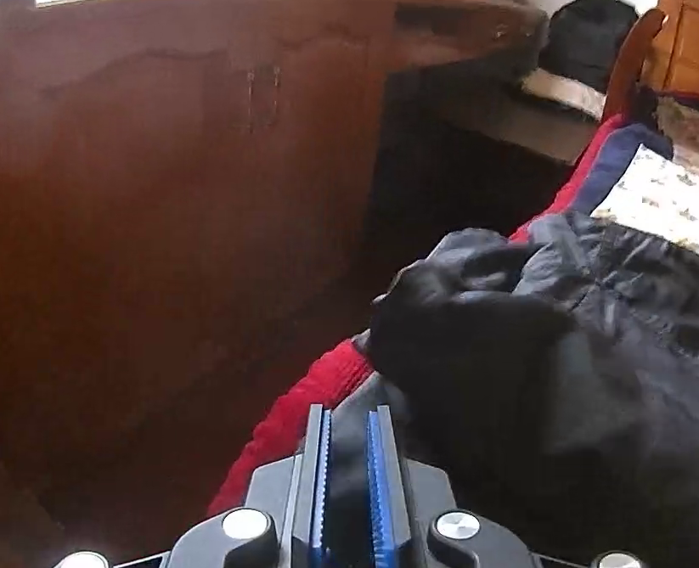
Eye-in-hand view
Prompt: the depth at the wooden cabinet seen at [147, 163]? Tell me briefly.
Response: Close to 63.9 cm.

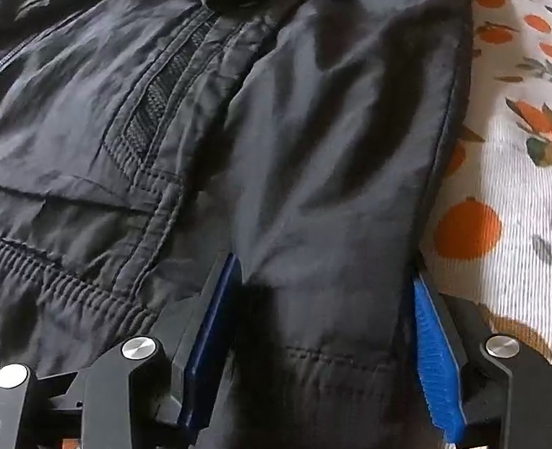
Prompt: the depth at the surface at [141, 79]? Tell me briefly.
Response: Close to 17.7 cm.

